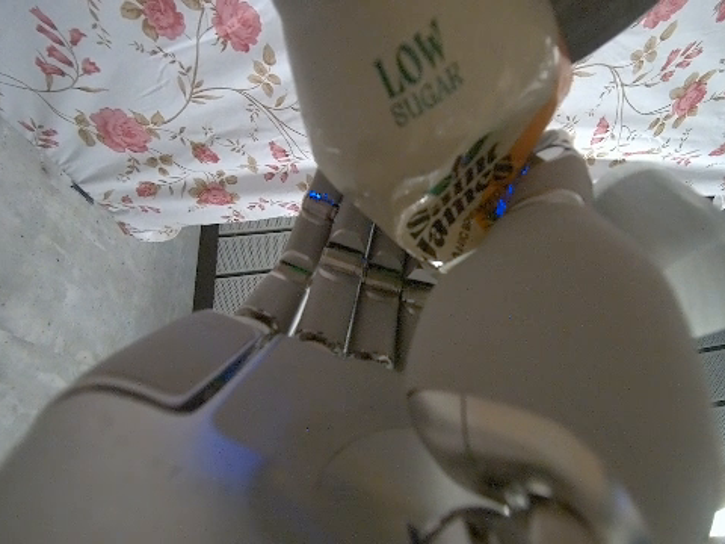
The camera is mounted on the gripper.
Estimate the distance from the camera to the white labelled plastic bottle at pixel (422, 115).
Around 7.3 cm.
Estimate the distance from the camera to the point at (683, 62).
Around 56.9 cm.
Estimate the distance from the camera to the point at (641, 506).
Around 3.9 cm.
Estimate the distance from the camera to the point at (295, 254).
Around 11.9 cm.
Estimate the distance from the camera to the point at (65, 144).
Around 60.7 cm.
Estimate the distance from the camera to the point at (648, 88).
Around 60.9 cm.
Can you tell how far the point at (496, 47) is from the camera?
Around 7.1 cm.
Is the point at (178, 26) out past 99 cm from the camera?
No.
